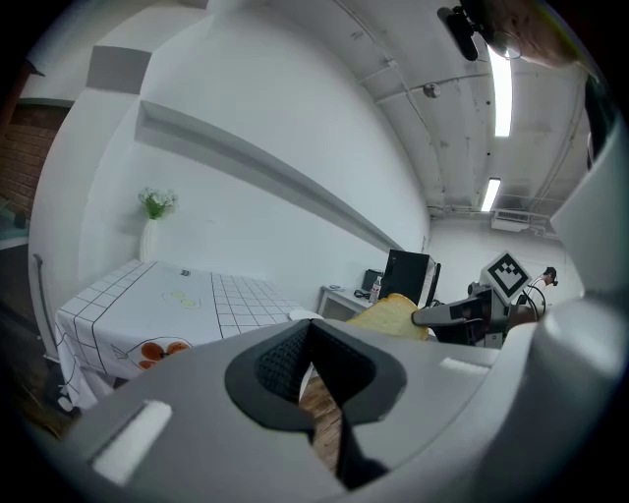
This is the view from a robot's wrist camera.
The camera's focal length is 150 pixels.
Measure how far the spot at pixel (295, 149) and the spot at pixel (200, 266) are from each other. Give it in inches. Return JSON. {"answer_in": 34.3}
Measure how far the spot at pixel (365, 257) and the spot at pixel (243, 280) are from each other. Give it in inches. Return JSON. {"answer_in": 53.8}
Measure how far the spot at pixel (325, 195) and the spot at pixel (360, 291) are from each other. Give it in inches. Return JSON. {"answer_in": 34.1}
Tell me if the spot at pixel (243, 280) is nearer to the camera than 60 in. Return JSON. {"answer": true}
Hey, which is nearer the camera, the spot at pixel (360, 291) or the spot at pixel (365, 257)? Return JSON. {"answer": "spot at pixel (360, 291)"}
Say whether the spot at pixel (325, 195) sits closer to the lens than the spot at pixel (295, 149) does. Return JSON. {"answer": false}
Which is the far one, the spot at pixel (318, 195) or the spot at pixel (200, 266)? Return JSON. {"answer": "spot at pixel (318, 195)"}
